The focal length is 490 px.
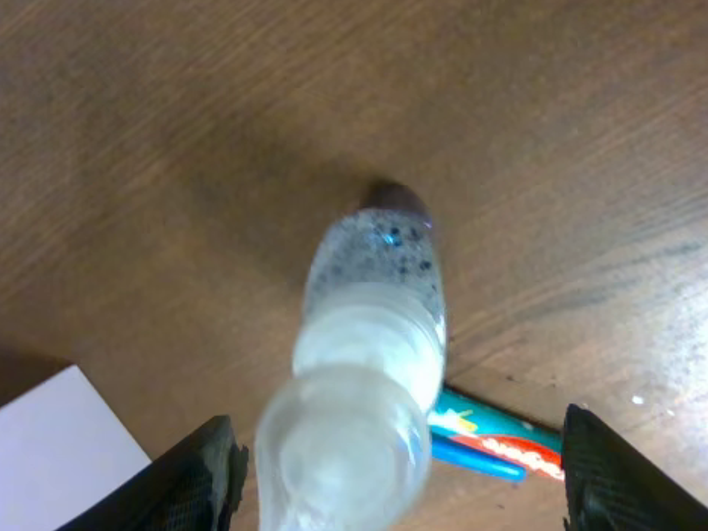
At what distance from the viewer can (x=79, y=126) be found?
0.263 metres

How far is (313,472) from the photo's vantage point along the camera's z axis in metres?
0.100

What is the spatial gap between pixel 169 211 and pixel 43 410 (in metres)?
0.119

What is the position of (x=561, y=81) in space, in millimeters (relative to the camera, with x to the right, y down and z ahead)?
(98, -87, 226)

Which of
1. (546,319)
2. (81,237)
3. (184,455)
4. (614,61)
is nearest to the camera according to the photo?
(184,455)

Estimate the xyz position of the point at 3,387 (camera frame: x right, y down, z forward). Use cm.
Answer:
(-21.1, 7.4, 30.6)

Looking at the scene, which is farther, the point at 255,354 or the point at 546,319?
the point at 255,354

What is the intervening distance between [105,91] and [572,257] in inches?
9.97

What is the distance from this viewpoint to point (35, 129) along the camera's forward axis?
0.876 ft

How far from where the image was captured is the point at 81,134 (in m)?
0.264

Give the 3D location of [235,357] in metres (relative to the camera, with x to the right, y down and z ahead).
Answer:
(-0.066, 0.051, 0.281)

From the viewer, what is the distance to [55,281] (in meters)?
0.286

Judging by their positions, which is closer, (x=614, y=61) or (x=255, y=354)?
(x=614, y=61)

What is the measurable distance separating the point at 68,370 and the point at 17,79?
6.24 inches

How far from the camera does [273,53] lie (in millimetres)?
242

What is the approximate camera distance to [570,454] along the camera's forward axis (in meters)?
0.088

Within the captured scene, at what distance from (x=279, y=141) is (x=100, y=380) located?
0.177 metres

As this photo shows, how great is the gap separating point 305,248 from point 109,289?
0.379ft

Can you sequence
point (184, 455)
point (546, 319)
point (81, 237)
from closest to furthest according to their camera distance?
point (184, 455) → point (546, 319) → point (81, 237)

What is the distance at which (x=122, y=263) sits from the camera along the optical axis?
10.92 inches

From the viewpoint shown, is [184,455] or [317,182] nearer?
[184,455]

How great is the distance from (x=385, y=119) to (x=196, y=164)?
101mm

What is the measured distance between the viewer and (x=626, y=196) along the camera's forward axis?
0.233m
